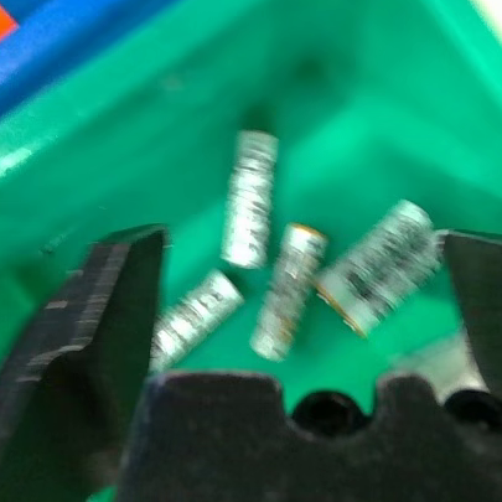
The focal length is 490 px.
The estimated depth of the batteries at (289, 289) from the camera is 16.9cm.
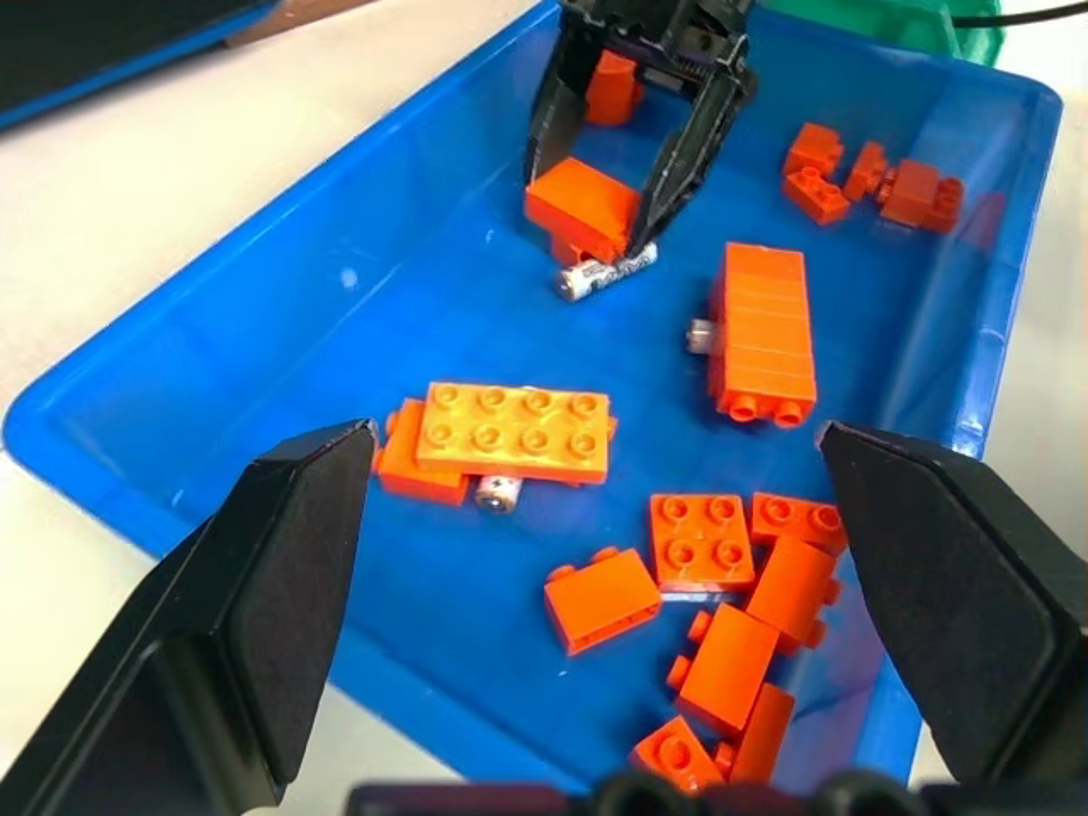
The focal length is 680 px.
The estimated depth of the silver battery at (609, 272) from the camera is 27.3cm.
